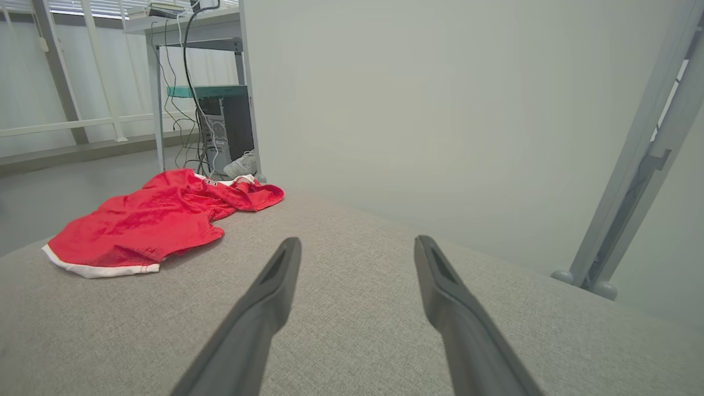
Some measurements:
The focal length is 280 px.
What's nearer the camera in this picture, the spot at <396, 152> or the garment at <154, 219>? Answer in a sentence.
The garment at <154, 219> is closer.
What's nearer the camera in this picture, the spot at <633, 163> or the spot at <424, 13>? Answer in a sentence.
The spot at <633, 163> is closer.
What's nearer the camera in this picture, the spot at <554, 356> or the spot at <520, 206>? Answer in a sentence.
The spot at <554, 356> is closer.
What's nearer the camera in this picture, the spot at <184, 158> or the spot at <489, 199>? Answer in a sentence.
The spot at <489, 199> is closer.
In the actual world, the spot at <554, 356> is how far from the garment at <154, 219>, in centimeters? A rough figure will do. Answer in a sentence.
My estimate is 48cm.
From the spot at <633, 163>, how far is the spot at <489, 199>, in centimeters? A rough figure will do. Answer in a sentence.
The distance is about 24cm.
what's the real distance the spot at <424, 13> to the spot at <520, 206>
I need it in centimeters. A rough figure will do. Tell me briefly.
Roughly 43cm.
